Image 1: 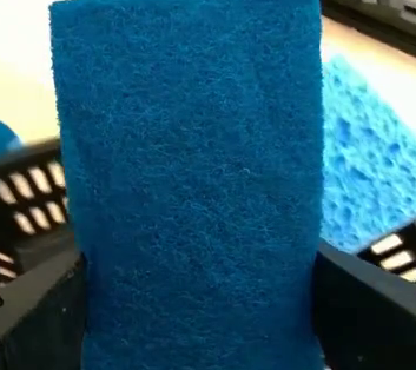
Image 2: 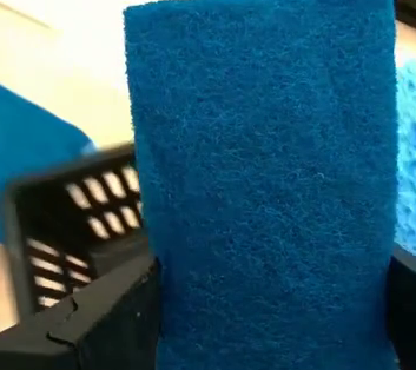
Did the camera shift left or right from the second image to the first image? Right.
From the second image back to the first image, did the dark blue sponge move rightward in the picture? No.
